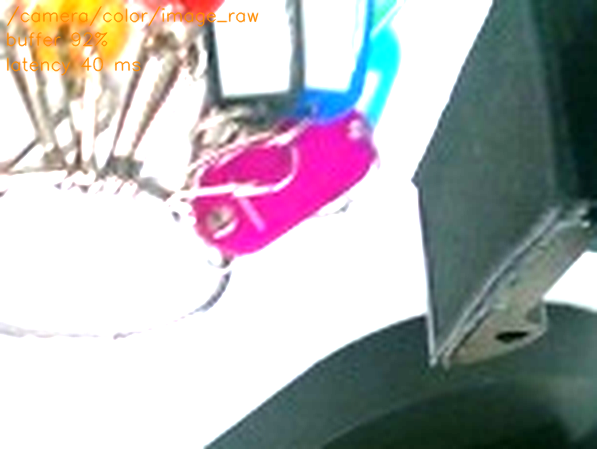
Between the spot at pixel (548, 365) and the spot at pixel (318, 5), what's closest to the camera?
the spot at pixel (318, 5)
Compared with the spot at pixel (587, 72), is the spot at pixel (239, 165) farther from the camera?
yes
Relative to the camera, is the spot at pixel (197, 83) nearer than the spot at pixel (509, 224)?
no
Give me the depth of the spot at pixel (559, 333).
about 27.1 cm
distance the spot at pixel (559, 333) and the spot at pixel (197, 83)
about 14.3 cm
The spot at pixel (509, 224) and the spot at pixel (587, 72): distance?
about 1.5 cm
